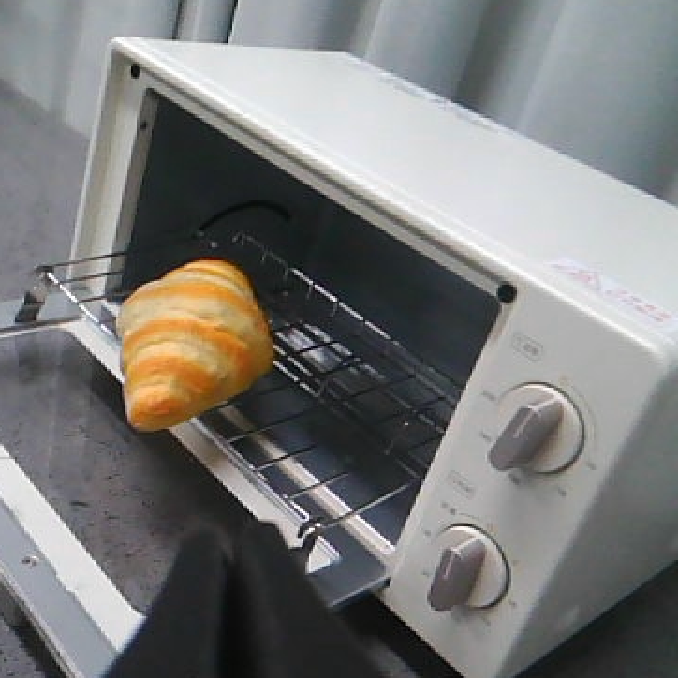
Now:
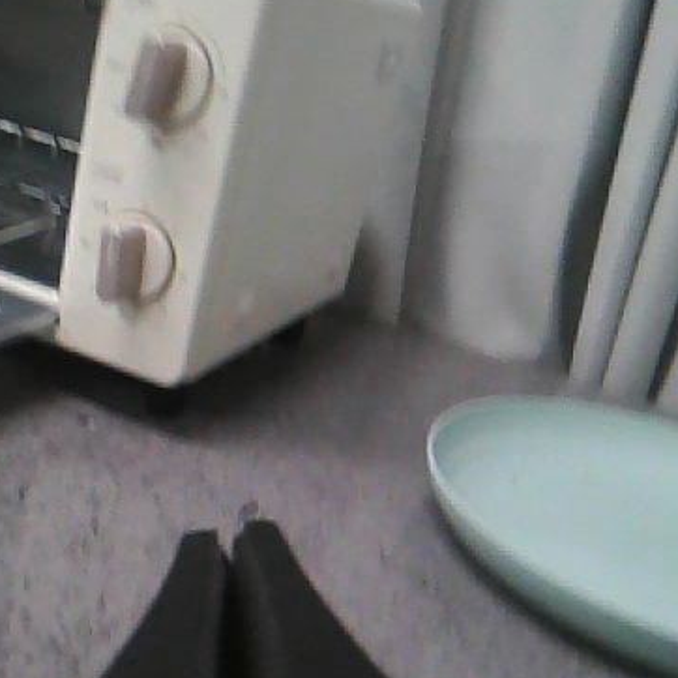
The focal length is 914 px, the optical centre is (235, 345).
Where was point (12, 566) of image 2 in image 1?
out of view
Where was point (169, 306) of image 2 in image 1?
[494, 623]
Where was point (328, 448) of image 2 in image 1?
out of view
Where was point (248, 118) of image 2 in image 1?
[611, 491]
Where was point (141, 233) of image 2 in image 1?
[481, 552]
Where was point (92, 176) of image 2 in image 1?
[446, 478]
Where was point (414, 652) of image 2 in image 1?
out of view
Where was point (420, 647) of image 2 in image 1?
out of view
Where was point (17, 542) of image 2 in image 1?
out of view
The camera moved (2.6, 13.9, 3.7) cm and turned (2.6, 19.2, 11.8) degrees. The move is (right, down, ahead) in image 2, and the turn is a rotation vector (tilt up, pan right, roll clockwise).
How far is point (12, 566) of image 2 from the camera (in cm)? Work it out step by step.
In image 1: out of view, so can't triangulate
Depth ≈ 28.7 cm
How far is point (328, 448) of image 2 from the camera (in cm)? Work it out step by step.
In image 1: out of view, so can't triangulate
Depth ≈ 40.6 cm
